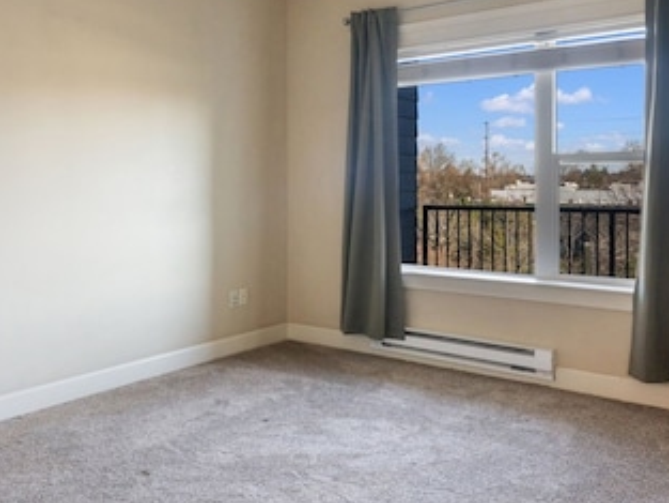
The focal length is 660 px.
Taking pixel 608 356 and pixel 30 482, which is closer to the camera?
pixel 30 482

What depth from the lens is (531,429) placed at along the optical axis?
3.17 m

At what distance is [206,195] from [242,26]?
3.94 ft

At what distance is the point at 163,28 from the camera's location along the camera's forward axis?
3.86 m

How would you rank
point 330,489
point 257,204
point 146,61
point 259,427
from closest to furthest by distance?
point 330,489 → point 259,427 → point 146,61 → point 257,204

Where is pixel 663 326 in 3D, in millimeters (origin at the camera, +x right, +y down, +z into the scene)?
(1610, 355, 3315)

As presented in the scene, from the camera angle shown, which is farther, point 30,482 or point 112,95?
point 112,95

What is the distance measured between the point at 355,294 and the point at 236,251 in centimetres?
86

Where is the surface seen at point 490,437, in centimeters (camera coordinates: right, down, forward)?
(70, 82, 307)

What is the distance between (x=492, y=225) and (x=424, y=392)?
3.69ft

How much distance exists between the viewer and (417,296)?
4.29m

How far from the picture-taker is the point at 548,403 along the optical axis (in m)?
3.52

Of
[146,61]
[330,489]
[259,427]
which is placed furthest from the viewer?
[146,61]

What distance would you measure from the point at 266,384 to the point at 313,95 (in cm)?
203

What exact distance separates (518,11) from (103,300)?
2.86 metres

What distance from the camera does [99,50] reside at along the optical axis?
3.52m

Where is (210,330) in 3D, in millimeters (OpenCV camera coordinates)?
(-807, 500, 4323)

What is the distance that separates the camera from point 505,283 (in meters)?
3.89

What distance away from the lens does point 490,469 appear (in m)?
2.74

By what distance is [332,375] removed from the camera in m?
4.00

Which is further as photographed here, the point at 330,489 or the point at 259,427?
the point at 259,427

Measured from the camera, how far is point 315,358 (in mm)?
4363

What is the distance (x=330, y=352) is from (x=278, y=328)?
0.51m
